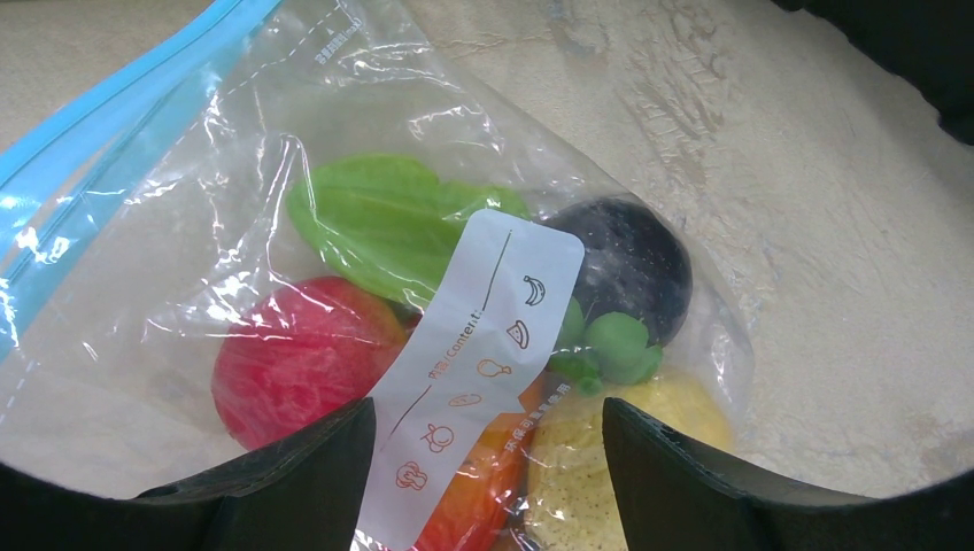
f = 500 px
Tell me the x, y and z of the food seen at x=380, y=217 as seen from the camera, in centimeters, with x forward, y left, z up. [18.1, 4.2, 2.3]
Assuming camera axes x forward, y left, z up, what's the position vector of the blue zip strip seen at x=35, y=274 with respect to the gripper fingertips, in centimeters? [6.9, 19.9, 3.9]
